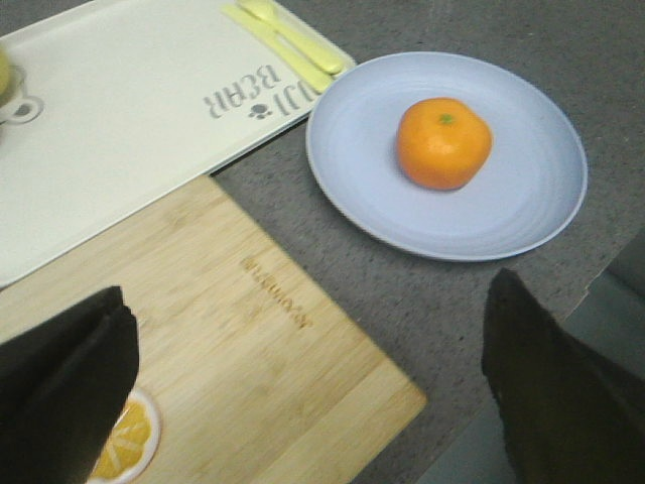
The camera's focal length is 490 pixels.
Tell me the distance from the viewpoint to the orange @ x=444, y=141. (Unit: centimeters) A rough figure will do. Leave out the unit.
36

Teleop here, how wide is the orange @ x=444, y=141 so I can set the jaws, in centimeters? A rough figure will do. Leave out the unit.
7

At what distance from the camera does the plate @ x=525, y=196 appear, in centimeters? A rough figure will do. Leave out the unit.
40

